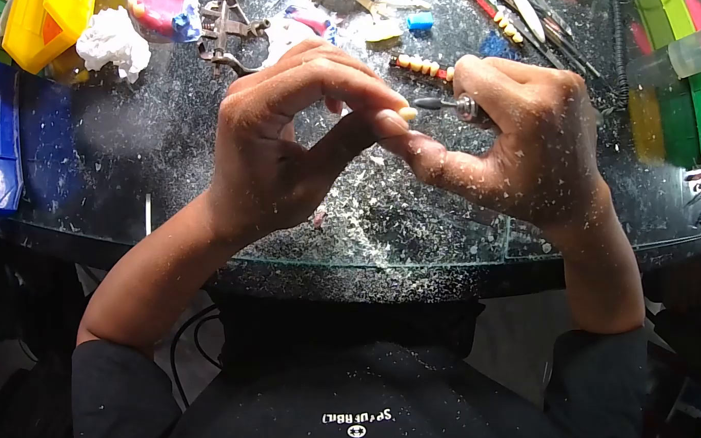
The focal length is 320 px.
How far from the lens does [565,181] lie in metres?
0.131

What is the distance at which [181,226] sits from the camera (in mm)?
177

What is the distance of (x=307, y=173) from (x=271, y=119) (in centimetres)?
3.0

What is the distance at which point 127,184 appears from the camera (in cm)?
24.0

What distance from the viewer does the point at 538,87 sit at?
11.6 cm

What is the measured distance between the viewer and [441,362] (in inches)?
11.06

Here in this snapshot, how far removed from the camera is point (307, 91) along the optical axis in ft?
0.396

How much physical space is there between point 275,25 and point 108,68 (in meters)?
0.191

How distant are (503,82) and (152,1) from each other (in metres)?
0.195

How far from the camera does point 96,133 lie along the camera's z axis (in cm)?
23.4

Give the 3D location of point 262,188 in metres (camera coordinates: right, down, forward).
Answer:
(-0.041, -0.014, 0.142)

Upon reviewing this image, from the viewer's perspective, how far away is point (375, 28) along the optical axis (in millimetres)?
239

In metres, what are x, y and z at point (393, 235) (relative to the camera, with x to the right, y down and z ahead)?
(0.034, 0.013, 0.254)

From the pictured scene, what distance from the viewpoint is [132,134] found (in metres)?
0.235

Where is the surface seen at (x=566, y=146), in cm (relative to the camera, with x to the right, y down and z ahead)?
(10.3, -3.1, 12.2)

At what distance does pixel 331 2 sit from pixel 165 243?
0.796 feet
